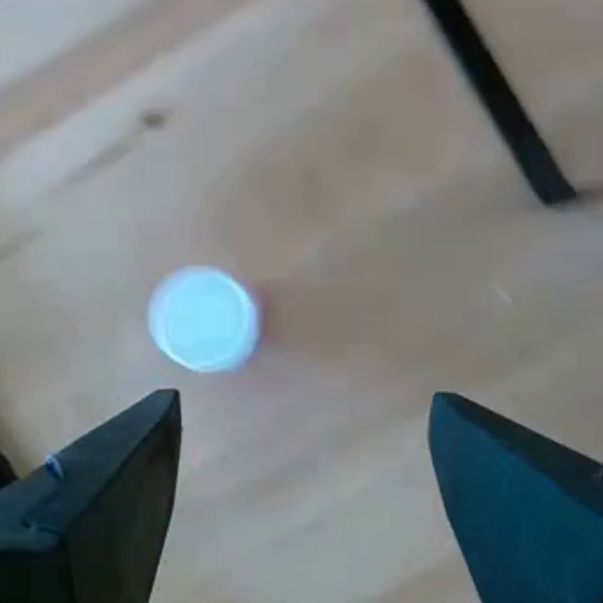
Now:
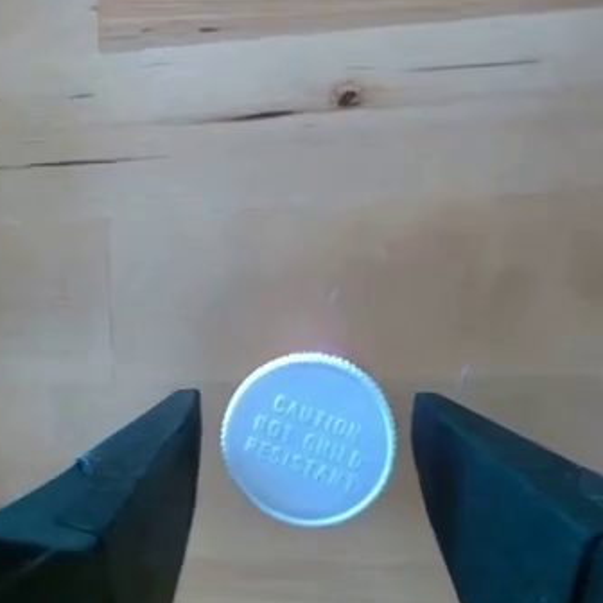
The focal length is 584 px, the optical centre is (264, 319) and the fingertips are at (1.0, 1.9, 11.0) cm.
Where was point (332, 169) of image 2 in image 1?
[169, 168]
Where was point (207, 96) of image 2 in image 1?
[67, 161]
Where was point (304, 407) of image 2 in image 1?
[196, 310]
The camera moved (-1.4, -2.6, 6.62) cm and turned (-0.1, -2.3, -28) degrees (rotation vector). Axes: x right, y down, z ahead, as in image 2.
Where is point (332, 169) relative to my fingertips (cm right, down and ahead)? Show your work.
Match in image 1: (169, 168)
Lens distortion: small
Corrected for the turn = (169, 168) rotated by (0.1, 2.3, 28) degrees = (274, 146)
Parallax in x = 274 − 332 = -58 px
Pixels from centre = 274 − 264 = 10 px
Depth = (focal length × move right − pixels from centre × move ahead) / parallax = (584 × (-1.4) − 10 × 6.62) / (-58) = (-817.6 − 66.2) / (-58) = -883.8 / (-58) = 15.2 cm
Right of the camera = (x − centre x) × depth / focal length = (332 − 264) × 15.2 / 584 = 1.8 cm
Down from the camera = (y − centre y) × depth / focal length = (169 − 319) × 15.2 / 584 = -3.9 cm
Offset = (right, down, depth) − fingertips = (1.8, -3.9, 15.2) − (1.0, 1.9, 11.0) = (0.8, -5.8, 4.2) cm
Would closing now pinch that exact spot? no
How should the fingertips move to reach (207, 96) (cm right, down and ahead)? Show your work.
Match in image 1: (67, 161)
Lens distortion: small
Corrected for the turn = (67, 161) rotated by (0.1, 2.3, 28) degrees = (188, 94)
Parallax in x = 188 − 207 = -19 px
Pixels from centre = 188 − 264 = -76 px
Depth = (focal length × move right − pixels from centre × move ahead) / parallax = (584 × (-1.4) − (-76) × 6.62) / (-19) = (-817.6 − (-503.12)) / (-19) = -314.48 / (-19) = 16.6 cm
Right of the camera = (x − centre x) × depth / focal length = (207 − 264) × 16.6 / 584 = -1.6 cm
Down from the camera = (y − centre y) × depth / focal length = (96 − 319) × 16.6 / 584 = -6.3 cm
Offset = (right, down, depth) − fingertips = (-1.6, -6.3, 16.6) − (1.0, 1.9, 11.0) = (-2.6, -8.2, 5.6) cm
Would closing now pinch that exact spot? no
